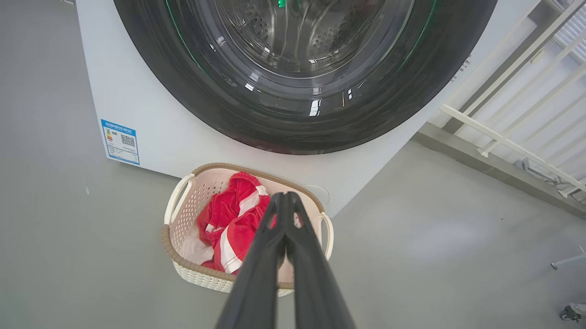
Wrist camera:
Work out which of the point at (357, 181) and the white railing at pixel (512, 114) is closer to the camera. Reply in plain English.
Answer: Looks like the point at (357, 181).
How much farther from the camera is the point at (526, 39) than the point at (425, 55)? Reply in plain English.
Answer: The point at (526, 39) is farther by 32.1 inches.
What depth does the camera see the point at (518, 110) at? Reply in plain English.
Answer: Around 54.1 inches.
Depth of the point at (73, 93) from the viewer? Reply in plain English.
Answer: I'd estimate 24.8 inches.
